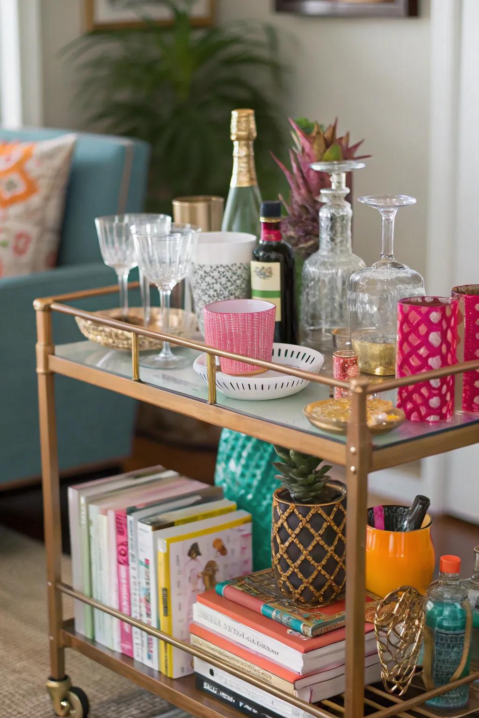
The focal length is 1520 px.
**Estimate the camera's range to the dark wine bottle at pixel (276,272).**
91.5 inches

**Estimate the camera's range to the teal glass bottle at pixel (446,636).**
86.9 inches

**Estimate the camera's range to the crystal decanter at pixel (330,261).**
93.0 inches

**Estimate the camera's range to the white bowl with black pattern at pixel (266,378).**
85.2 inches

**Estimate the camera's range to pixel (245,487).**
100.0 inches

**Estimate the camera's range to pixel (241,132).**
95.5 inches

